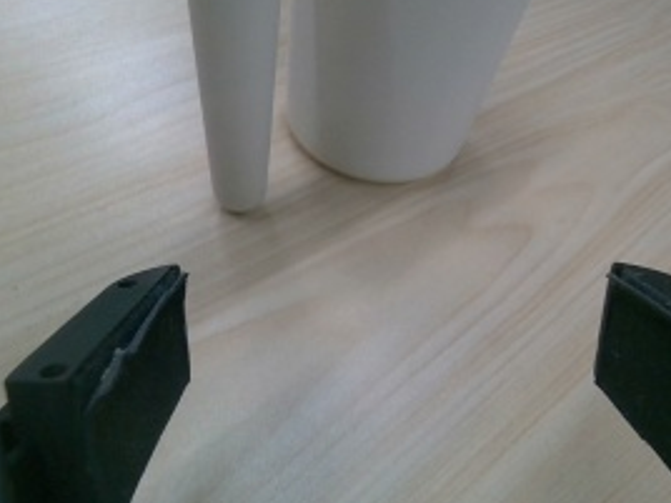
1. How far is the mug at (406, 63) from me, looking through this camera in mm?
The depth is 155 millimeters.
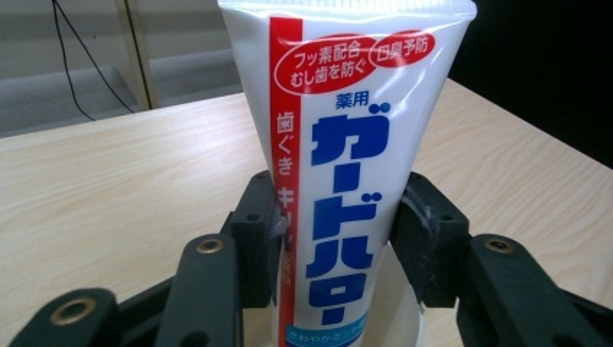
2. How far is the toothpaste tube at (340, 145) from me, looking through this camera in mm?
The depth is 74 millimeters.
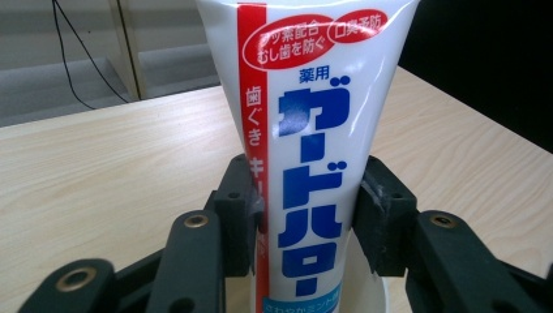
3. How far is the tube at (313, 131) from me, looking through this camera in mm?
The depth is 75 millimeters.
